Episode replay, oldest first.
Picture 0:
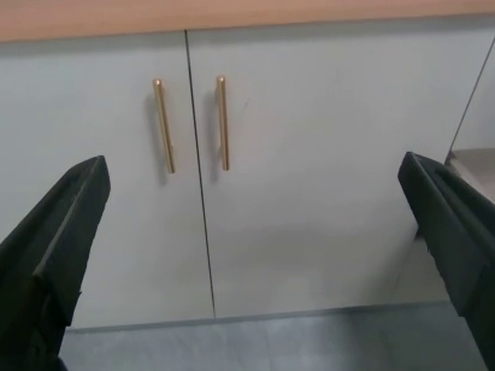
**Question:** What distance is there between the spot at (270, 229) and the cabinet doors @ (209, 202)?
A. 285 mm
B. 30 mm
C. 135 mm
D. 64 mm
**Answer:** C.

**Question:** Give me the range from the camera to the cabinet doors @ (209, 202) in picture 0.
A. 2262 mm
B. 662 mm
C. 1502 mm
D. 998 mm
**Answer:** B.

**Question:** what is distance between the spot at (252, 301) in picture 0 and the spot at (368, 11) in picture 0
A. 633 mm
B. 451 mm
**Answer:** A.

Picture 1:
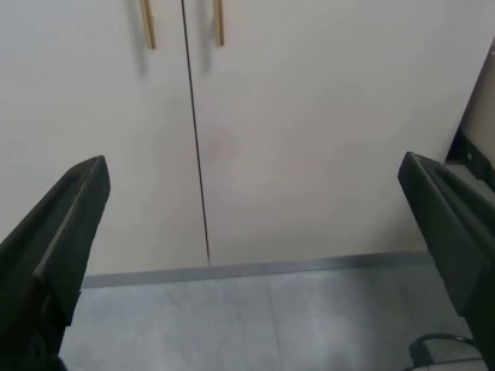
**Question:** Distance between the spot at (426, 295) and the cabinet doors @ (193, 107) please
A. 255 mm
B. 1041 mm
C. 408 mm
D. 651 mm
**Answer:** D.

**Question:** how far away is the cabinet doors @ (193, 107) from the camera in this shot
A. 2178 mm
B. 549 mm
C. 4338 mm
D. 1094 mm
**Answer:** B.

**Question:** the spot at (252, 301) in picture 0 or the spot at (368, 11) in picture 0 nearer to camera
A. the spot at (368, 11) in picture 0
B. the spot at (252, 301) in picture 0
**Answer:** A.

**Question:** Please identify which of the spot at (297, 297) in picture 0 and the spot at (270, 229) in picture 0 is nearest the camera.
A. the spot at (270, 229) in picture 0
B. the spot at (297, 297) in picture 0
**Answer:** A.

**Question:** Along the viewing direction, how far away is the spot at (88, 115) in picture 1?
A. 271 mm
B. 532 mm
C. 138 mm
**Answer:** B.

